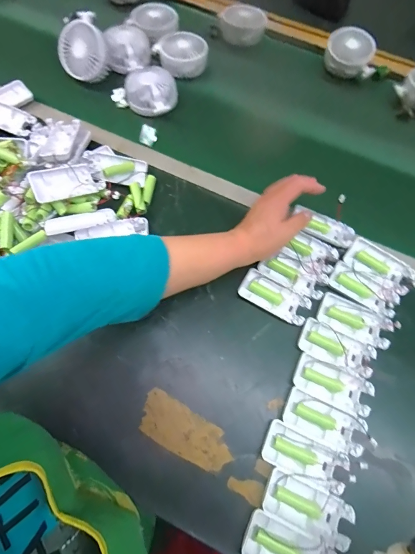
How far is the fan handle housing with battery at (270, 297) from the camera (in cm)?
42.8
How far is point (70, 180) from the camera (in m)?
0.44
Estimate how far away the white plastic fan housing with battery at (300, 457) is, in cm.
35.8
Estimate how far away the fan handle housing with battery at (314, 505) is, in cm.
33.9
